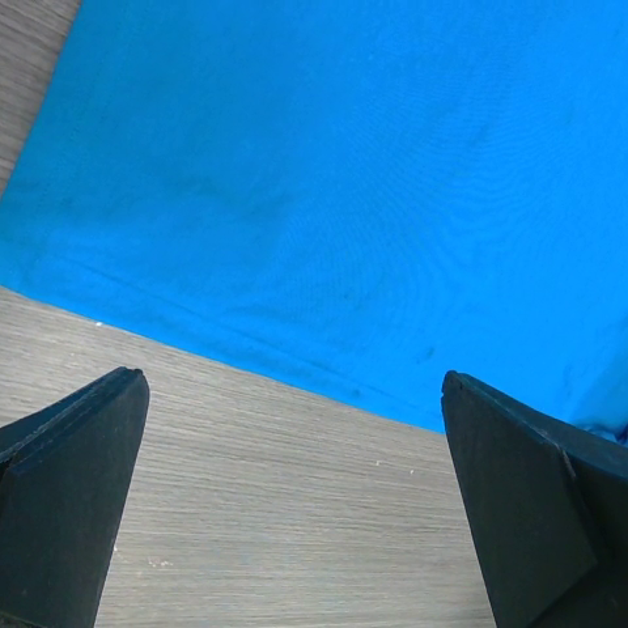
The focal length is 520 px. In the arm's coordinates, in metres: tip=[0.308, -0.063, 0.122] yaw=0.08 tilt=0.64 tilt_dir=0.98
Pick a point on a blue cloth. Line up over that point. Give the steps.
Blue cloth: pixel (348, 202)
Going straight down, the gripper lands at: (197, 275)
Offset right in the picture ≈ 0.079 m
Offset up in the picture ≈ 0.029 m
Picture right, in the arm's axes = (cos(yaw), sin(yaw)) = (cos(0.08), sin(0.08)) = (0.997, 0.080)
Picture up, in the arm's axes = (-sin(yaw), cos(yaw)) = (-0.080, 0.997)
Move = offset right × picture right + offset up × picture up = 0.079 × (0.997, 0.080) + 0.029 × (-0.080, 0.997) = (0.076, 0.035) m
Target = tip + move = (0.308, -0.063) + (0.076, 0.035) = (0.384, -0.028) m
Distance to move = √(0.076² + 0.035²) = 0.084 m
Already lined up (within 0.02 m)? 0.084 ≥ 0.02, so no
